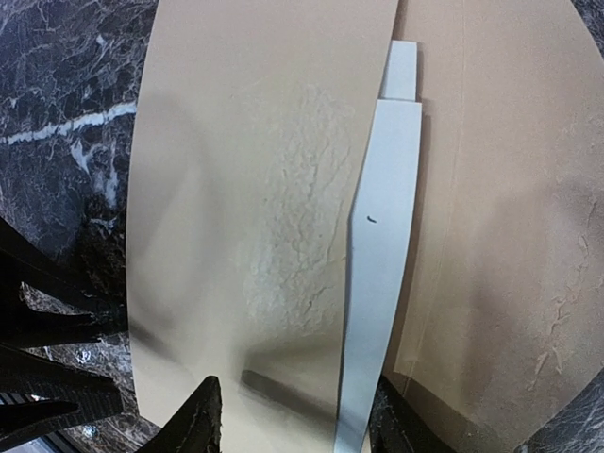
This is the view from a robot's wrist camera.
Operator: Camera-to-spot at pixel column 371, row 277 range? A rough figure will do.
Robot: Looks like 9cm.
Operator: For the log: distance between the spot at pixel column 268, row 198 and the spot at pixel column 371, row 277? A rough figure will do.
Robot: Approximately 4cm.
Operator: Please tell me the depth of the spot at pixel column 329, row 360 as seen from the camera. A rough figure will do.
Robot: Its depth is about 9cm.
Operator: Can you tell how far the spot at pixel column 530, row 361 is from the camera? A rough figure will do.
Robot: Looks like 8cm.
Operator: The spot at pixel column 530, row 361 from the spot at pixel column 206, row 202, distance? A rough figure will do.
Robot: They're about 12cm apart.
